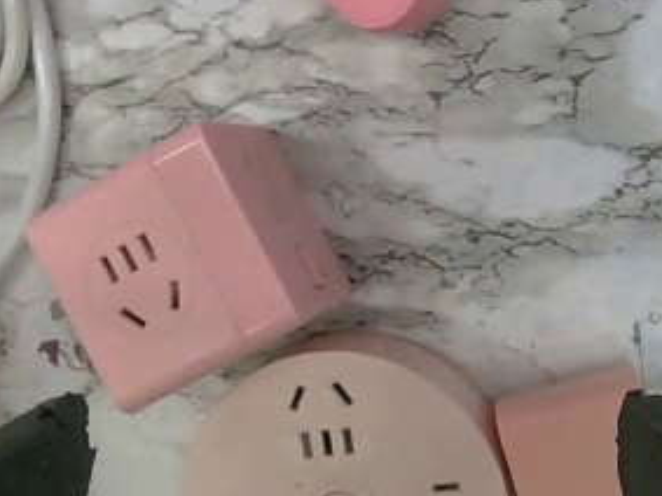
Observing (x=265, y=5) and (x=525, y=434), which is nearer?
(x=525, y=434)

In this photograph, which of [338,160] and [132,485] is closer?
[338,160]

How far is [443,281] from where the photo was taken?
284 mm

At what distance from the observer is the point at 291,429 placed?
0.886ft

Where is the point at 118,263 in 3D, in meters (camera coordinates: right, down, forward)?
(-0.056, 0.004, 0.245)

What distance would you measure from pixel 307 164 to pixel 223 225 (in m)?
0.06

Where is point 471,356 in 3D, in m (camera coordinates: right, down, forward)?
(0.044, 0.034, 0.284)

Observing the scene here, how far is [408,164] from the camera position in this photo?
0.28 meters

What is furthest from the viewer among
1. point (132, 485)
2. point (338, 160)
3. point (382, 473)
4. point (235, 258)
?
point (132, 485)

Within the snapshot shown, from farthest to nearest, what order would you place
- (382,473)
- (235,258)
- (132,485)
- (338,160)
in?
1. (132,485)
2. (338,160)
3. (382,473)
4. (235,258)

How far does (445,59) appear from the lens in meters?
0.28

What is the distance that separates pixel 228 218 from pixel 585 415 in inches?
4.42

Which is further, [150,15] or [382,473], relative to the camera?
[150,15]

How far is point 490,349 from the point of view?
282mm

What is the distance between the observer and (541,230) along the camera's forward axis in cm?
27.5

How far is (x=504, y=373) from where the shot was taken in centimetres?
28.1

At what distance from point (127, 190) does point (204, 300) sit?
1.37 inches

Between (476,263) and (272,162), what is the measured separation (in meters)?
0.07

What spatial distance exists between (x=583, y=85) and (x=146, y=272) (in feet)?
0.45

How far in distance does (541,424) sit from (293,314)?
0.08 meters

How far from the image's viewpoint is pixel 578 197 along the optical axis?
0.27m

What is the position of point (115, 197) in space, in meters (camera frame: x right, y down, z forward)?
(-0.056, -0.013, 0.244)

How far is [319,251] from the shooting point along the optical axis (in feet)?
0.91
